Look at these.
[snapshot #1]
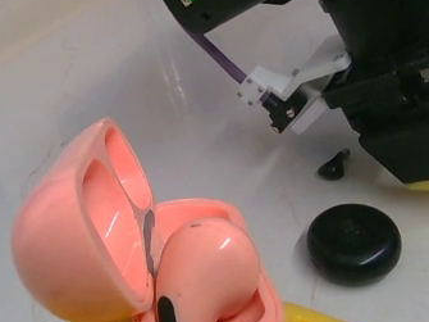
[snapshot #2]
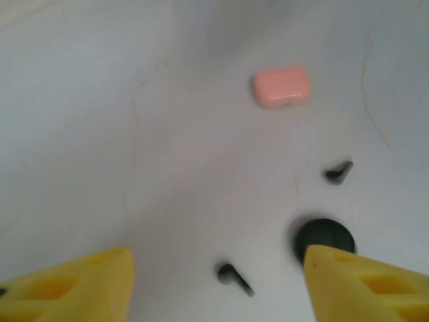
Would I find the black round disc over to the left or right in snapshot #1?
Right.
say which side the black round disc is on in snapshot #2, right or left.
Right.
